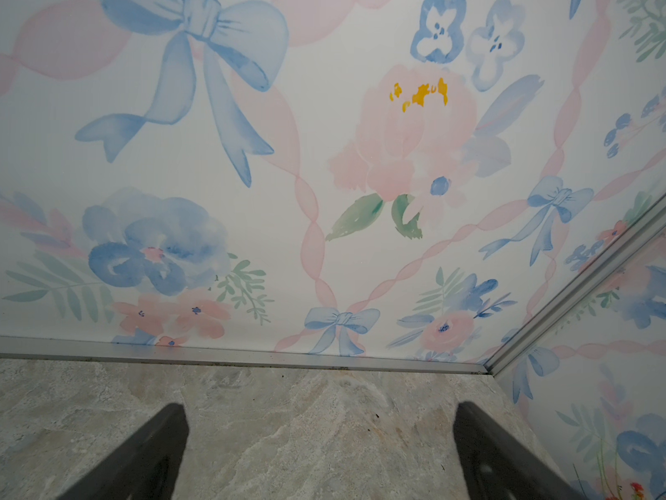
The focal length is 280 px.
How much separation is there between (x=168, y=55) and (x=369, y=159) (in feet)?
0.724

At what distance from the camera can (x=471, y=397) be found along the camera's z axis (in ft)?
1.990

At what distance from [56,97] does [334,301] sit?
389mm

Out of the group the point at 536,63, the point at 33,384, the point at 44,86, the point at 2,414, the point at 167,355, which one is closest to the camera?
the point at 44,86

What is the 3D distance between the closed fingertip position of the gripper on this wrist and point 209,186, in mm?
275

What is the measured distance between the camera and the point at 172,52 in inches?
9.28

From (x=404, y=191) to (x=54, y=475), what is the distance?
471mm

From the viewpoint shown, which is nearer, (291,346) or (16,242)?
(16,242)

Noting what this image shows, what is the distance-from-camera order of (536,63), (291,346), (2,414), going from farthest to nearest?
(291,346)
(536,63)
(2,414)

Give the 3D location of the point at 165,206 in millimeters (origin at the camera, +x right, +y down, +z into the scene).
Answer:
(-185, -44, 302)

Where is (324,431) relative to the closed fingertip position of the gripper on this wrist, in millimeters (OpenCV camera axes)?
(-10, 194, 307)

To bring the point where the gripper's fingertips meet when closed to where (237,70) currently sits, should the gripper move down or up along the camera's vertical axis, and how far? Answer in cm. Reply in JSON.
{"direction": "up", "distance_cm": 20.7}

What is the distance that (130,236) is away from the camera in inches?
12.07

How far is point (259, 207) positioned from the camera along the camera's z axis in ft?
1.098

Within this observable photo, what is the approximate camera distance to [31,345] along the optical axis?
322 mm

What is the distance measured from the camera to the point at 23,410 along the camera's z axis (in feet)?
0.890

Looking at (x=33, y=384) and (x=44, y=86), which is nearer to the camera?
(x=44, y=86)

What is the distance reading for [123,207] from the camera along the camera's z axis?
28.8 centimetres

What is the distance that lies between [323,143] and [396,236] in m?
0.179

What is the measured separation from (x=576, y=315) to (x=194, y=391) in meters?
0.782

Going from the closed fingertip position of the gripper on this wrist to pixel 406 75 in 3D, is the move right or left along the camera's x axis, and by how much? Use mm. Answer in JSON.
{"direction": "right", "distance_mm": 81}

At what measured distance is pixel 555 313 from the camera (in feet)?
2.153

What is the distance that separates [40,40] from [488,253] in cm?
60.6

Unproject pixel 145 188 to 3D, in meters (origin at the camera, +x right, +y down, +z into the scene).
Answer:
(-0.197, -0.059, 0.285)

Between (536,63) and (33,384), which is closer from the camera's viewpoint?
(33,384)

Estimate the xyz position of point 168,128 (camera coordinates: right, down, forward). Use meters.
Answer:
(-0.158, -0.109, 0.264)

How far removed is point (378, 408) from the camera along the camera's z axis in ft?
1.560
